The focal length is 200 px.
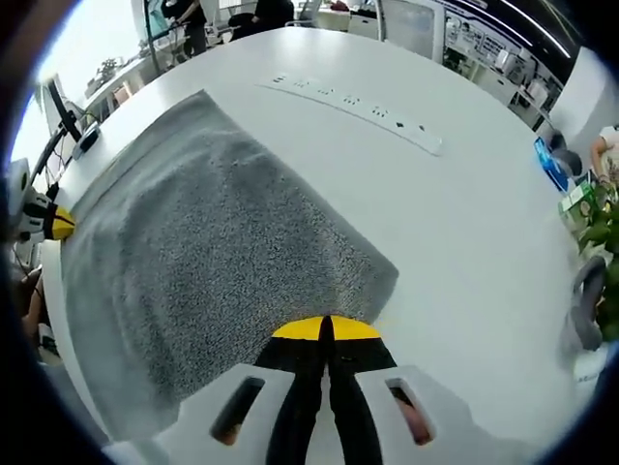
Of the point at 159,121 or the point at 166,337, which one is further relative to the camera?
the point at 159,121

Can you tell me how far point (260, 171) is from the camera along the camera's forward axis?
154 millimetres

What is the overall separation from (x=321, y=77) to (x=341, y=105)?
0.098 m

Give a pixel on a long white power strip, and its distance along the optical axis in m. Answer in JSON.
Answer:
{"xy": [358, 108], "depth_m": 0.227}

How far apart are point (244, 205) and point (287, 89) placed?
20.9 centimetres

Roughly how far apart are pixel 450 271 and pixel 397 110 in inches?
8.59

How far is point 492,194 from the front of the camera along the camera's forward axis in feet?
0.604

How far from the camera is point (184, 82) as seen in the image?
286 millimetres

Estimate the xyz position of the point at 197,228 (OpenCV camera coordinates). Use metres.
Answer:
(-0.089, 0.001, 0.131)

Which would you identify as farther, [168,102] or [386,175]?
[168,102]

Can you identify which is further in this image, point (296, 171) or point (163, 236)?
point (296, 171)

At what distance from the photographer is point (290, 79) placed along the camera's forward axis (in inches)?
10.30

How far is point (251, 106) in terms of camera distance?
0.222 m

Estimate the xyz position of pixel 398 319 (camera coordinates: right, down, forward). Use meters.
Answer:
(0.054, 0.063, 0.123)

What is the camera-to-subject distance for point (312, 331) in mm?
88

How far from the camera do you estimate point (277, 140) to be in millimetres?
190

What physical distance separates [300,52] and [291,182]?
1.370 feet

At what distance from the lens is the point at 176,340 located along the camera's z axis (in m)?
0.095
